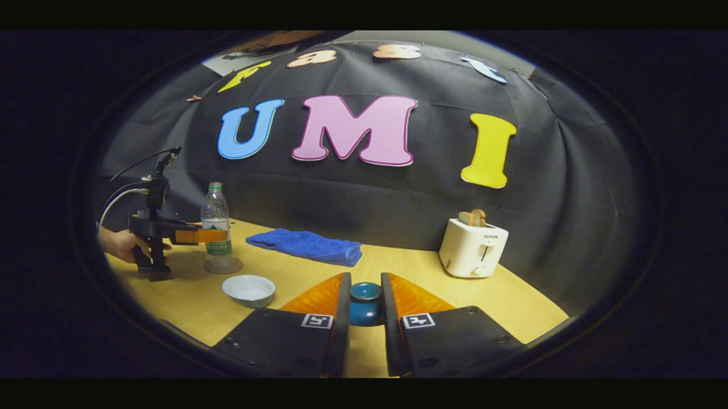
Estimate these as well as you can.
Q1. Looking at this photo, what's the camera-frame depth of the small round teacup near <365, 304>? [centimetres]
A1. 10.9 centimetres

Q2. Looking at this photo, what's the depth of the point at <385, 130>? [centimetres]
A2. 43.3 centimetres

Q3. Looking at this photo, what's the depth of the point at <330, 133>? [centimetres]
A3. 45.0 centimetres

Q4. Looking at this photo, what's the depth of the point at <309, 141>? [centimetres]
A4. 46.2 centimetres

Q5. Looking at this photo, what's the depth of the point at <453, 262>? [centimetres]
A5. 34.9 centimetres

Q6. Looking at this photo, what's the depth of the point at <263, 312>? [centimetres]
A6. 6.2 centimetres

